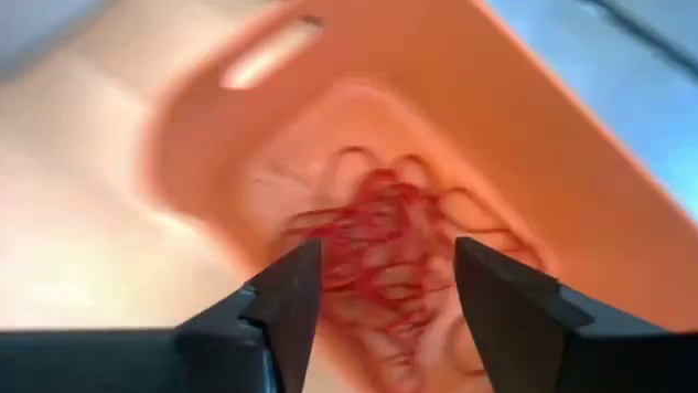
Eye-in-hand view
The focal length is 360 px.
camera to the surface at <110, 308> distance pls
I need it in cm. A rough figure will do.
Around 18 cm
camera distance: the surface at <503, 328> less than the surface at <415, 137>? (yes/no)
Yes
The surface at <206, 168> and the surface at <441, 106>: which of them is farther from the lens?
The surface at <441, 106>
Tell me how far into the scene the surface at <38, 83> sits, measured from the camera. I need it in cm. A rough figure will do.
Around 20 cm
